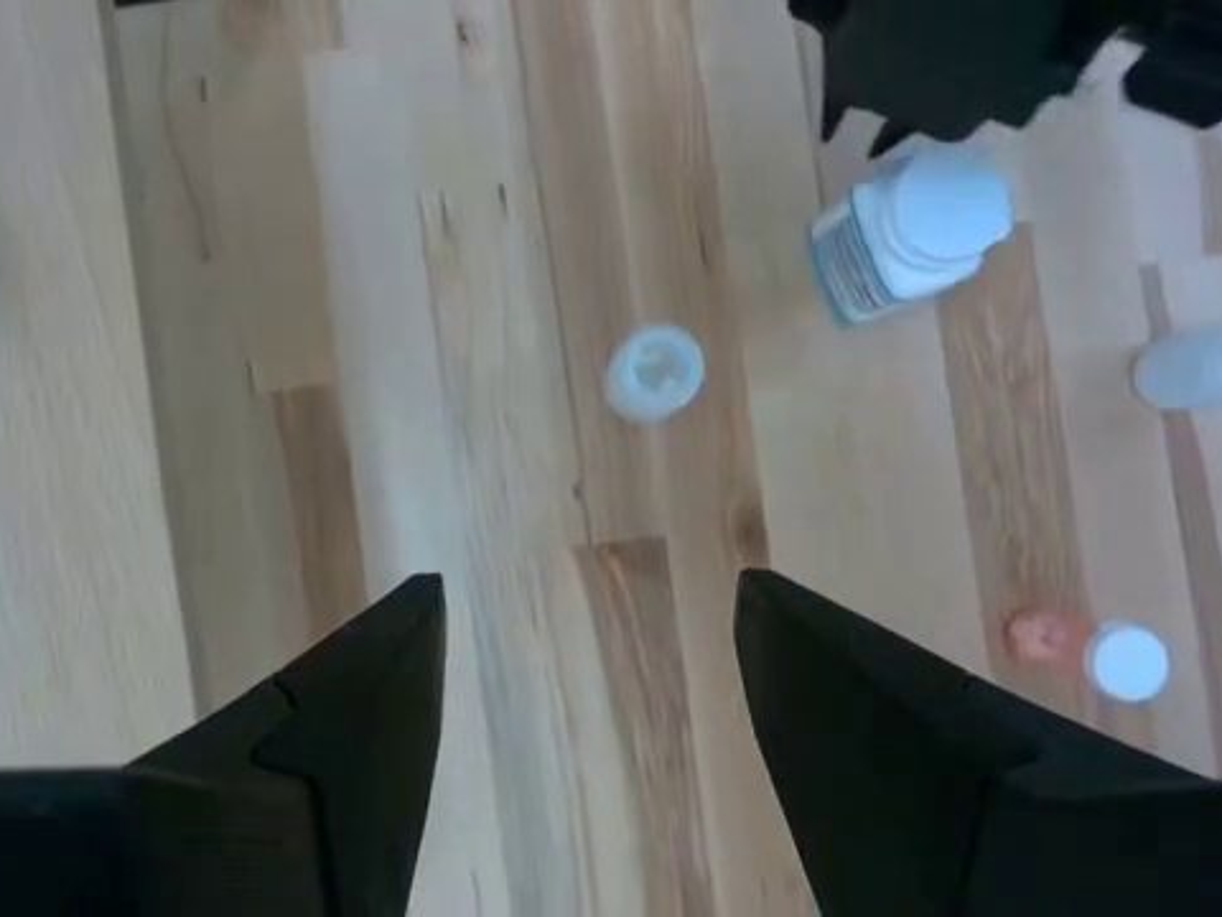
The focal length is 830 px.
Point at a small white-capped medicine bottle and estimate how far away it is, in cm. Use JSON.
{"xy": [905, 238], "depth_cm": 28.1}
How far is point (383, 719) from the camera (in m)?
0.074
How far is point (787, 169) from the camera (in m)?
0.362
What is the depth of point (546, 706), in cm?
35.7
